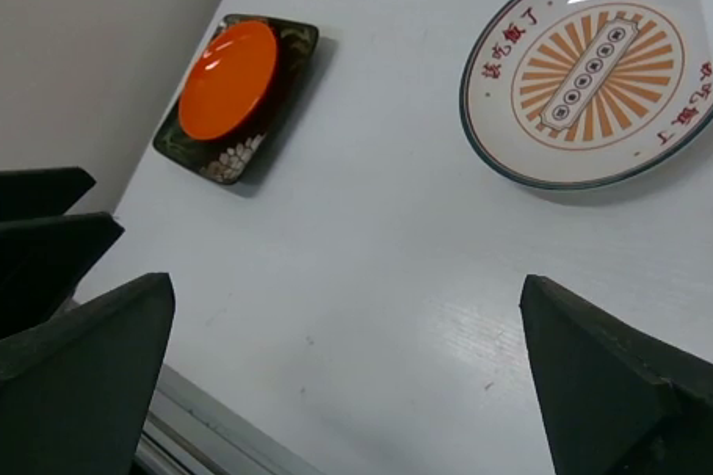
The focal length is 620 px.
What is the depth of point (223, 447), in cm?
52.2
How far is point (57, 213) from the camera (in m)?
0.341
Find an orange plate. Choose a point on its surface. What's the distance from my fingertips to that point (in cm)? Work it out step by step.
Where the fingertips would meet: at (343, 289), depth ≈ 14.9 cm
Orange plate: at (231, 77), depth ≈ 70.1 cm
Forward = object depth - fingertip depth = 70.1 - 14.9 = 55.2 cm
Right of the fingertips ≈ -15.0 cm
Down from the fingertips ≈ -17.0 cm
Straight-line distance = sqrt(forward^2 + right^2 + down^2) = sqrt(55.2^2 + (-15.0)^2 + (-17.0)^2) = 59.7 cm
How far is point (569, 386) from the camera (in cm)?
11.5
